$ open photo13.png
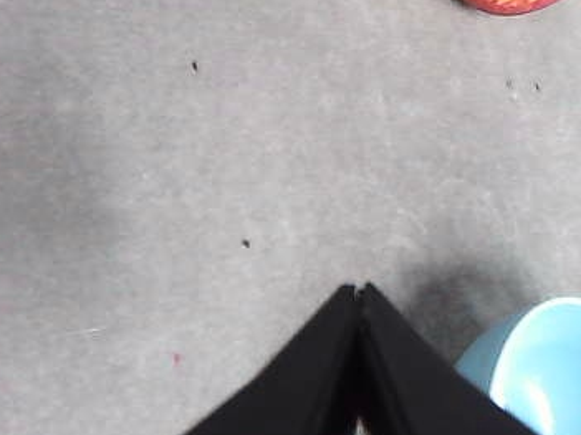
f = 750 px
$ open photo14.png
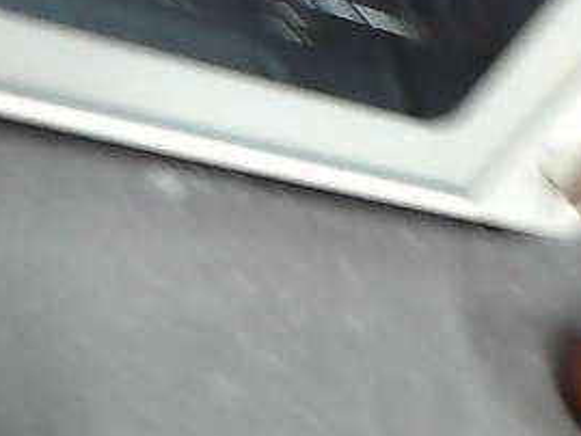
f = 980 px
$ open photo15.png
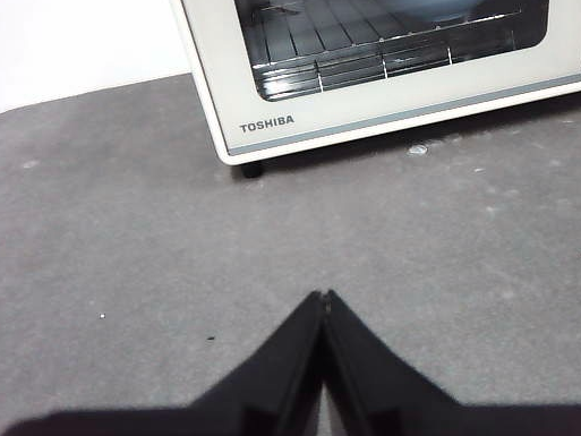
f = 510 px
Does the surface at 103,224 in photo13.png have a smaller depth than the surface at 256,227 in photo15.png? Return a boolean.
True
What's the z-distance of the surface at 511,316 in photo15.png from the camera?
Around 0.263 m.
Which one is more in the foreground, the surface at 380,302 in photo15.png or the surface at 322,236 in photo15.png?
The surface at 380,302 in photo15.png.
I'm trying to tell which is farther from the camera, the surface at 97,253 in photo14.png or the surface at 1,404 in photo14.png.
The surface at 97,253 in photo14.png.
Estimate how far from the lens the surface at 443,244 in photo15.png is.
Around 0.319 m.
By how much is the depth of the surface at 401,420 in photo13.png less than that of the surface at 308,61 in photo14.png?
0.302 m.
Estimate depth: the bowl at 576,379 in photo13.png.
Around 0.345 m.
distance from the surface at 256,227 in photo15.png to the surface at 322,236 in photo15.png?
Around 0.054 m.
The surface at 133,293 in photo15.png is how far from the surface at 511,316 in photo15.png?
Around 0.230 m.
